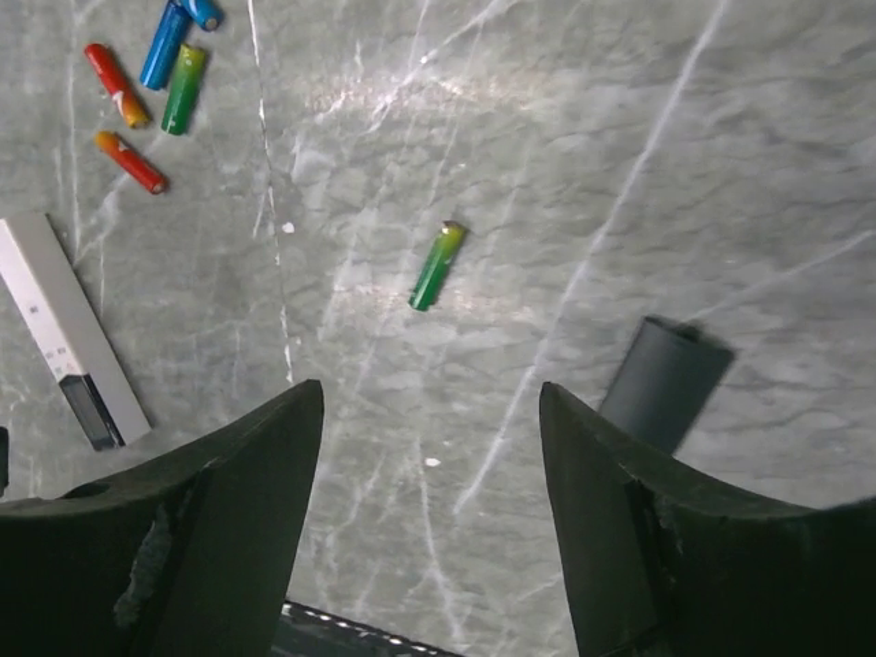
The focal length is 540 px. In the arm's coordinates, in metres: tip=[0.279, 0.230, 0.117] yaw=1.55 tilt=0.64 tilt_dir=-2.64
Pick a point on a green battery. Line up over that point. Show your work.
Green battery: pixel (445, 247)
Spot straight below the gripper: (522, 295)
Offset right in the image: about -0.033 m
Offset up in the image: about 0.022 m
Image right, in the arm's axes = (cos(yaw), sin(yaw)) = (cos(1.55), sin(1.55)) = (0.021, 1.000)
Image up, in the arm's axes = (-sin(yaw), cos(yaw)) = (-1.000, 0.021)
Move = offset right * image right + offset up * image up = -0.033 * (0.021, 1.000) + 0.022 * (-1.000, 0.021) = (-0.023, -0.033) m
Goal = tip + move = (0.279, 0.230) + (-0.023, -0.033) = (0.256, 0.197) m
Distance to move = sqrt((-0.023)^2 + (-0.033)^2) = 0.040 m
Lined up before the move (within 0.02 m)? 0.040 >= 0.02, so no
